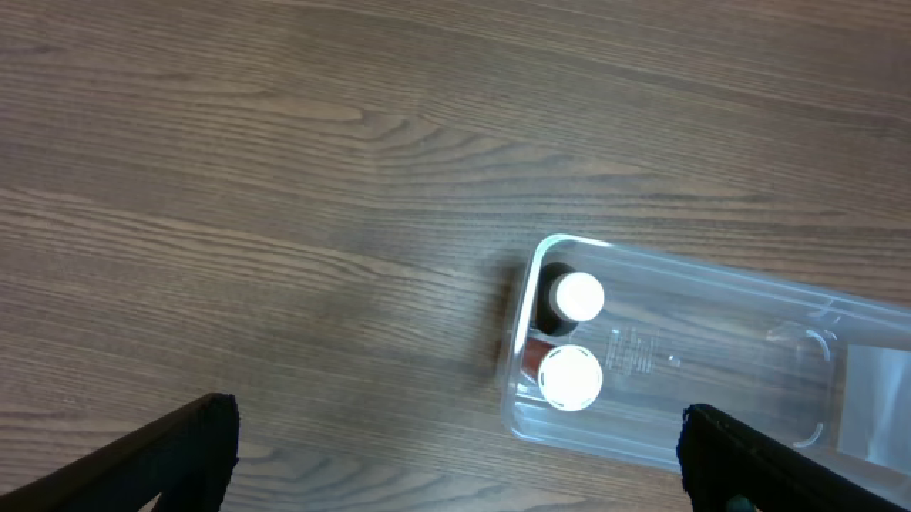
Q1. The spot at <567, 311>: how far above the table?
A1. Its height is 4.6 inches.

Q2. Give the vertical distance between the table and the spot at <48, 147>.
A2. It's 0.0 inches up.

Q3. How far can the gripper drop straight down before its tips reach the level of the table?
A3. The drop is 11.3 inches.

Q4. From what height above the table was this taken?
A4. It's 15.1 inches up.

